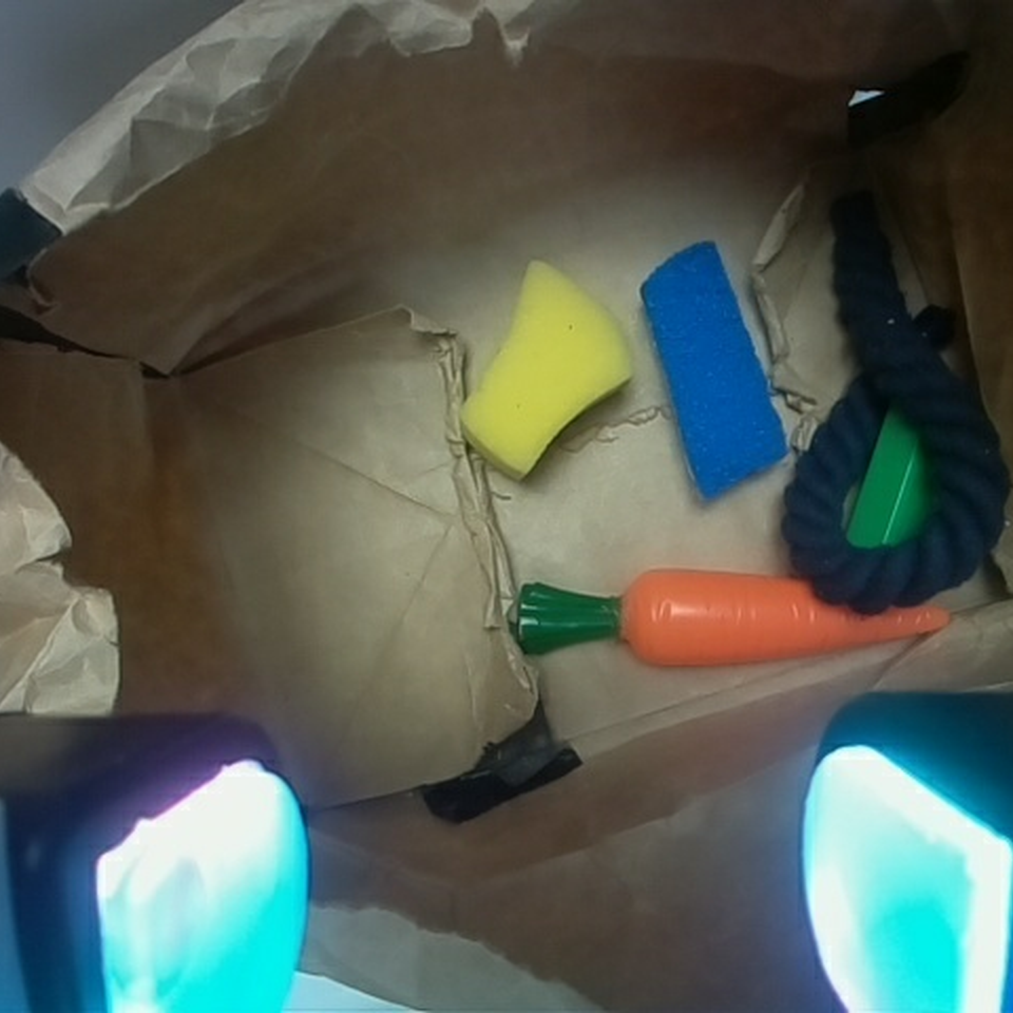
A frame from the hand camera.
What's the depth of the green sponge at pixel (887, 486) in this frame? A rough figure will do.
Estimated at 0.19 m.
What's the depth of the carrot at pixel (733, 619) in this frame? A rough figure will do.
Estimated at 0.20 m.
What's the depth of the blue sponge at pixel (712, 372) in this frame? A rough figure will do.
Estimated at 0.20 m.
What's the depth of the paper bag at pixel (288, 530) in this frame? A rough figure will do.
Estimated at 0.23 m.
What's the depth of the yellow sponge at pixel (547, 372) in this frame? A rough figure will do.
Estimated at 0.20 m.
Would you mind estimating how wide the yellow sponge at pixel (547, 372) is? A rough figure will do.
Looks like 0.03 m.
